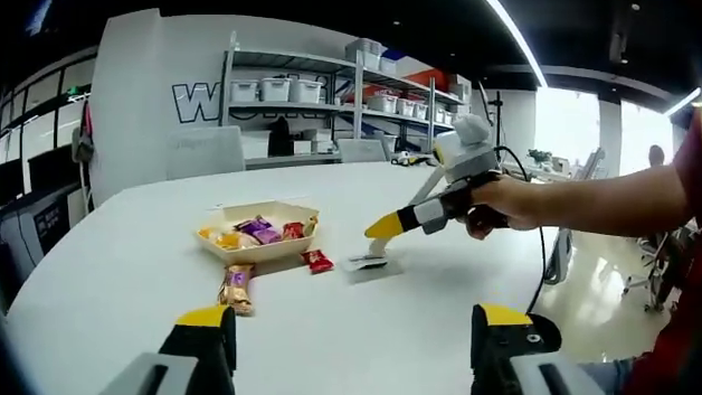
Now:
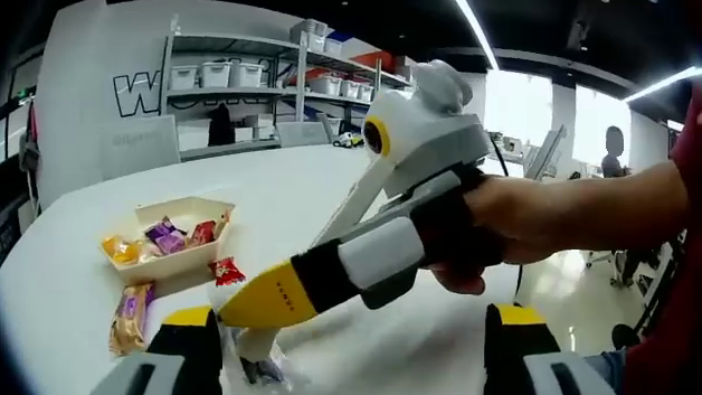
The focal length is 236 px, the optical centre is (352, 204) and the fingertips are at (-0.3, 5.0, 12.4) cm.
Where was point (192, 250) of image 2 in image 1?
[290, 241]
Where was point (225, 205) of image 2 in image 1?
[310, 210]
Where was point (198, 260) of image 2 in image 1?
[294, 249]
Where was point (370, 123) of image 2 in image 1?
[434, 148]
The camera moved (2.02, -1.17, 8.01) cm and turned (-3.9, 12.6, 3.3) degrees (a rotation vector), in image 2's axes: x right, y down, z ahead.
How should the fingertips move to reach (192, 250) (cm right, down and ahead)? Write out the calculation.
In image 1: (290, 241)
Lens distortion: too large to triangulate
Estimated depth: about 18.4 cm
Right of the camera: about -15.1 cm
Down from the camera: about 4.3 cm
From the fingertips = (right, down, depth) - fingertips = (-15.1, 4.3, 18.4) - (-0.3, 5.0, 12.4) = (-14.8, -0.7, 6.0) cm
If I closed now, would that point be between the fingertips? no
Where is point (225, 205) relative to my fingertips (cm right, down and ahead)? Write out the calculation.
In image 1: (310, 210)
Lens distortion: too large to triangulate
Estimated depth: about 31.4 cm
Right of the camera: about -18.8 cm
Down from the camera: about 0.1 cm
From the fingertips = (right, down, depth) - fingertips = (-18.8, 0.1, 31.4) - (-0.3, 5.0, 12.4) = (-18.5, -4.9, 19.0) cm
If I closed now, would that point be between the fingertips? no
